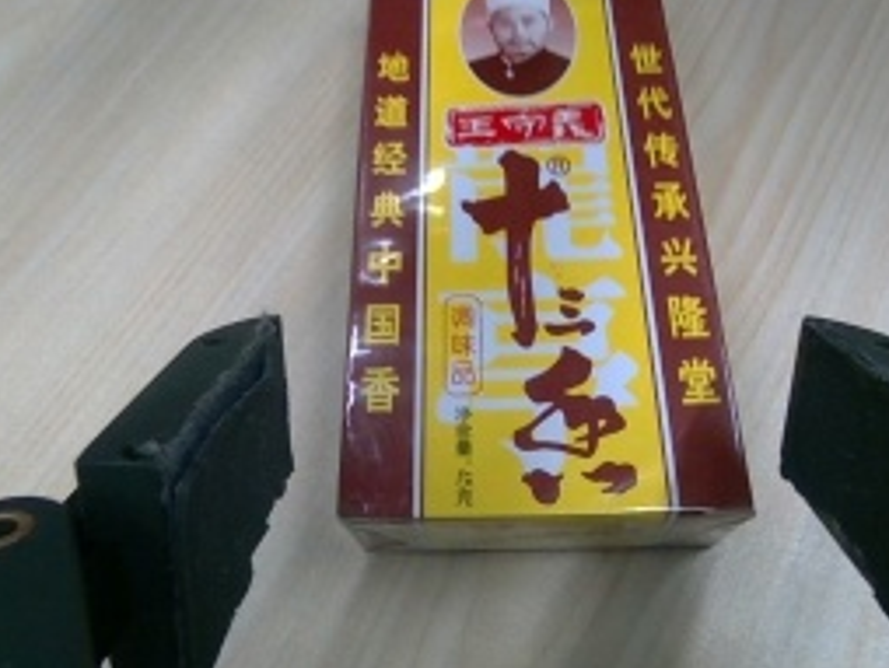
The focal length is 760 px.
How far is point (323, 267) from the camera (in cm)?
15.3
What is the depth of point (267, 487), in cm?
9.2
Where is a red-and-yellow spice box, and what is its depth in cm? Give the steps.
Location: (544, 232)
Edge pixels: (354, 246), (704, 241)
Size in the image = √((704 - 354)² + (246 - 241)²) = 350 px
Real size ≈ 5.7 cm
Distance = focal length × real size / size in the image = 760 × 5.7 / 350 = 12.4 cm
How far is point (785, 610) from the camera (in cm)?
12.2
